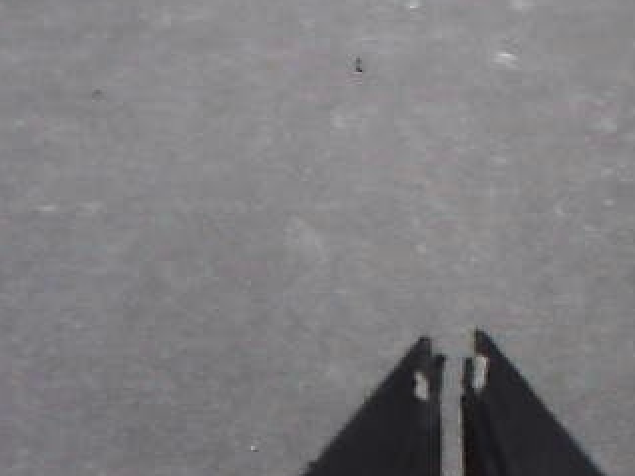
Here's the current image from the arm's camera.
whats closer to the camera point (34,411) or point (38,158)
point (34,411)
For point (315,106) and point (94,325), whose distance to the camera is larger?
point (315,106)
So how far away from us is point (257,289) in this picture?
12.8 inches
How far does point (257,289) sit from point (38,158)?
5.2 inches
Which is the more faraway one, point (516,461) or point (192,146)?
point (192,146)
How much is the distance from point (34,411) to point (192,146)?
5.9 inches
